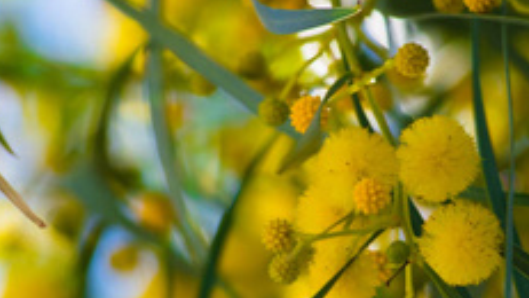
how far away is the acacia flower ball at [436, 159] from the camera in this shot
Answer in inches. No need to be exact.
About 9 in
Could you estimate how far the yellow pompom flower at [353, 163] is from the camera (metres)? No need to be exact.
About 0.22 m
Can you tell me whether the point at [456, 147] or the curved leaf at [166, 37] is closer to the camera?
The point at [456, 147]
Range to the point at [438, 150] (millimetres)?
About 218 mm
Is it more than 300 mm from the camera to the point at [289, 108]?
No
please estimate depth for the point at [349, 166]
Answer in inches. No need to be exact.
About 9 in
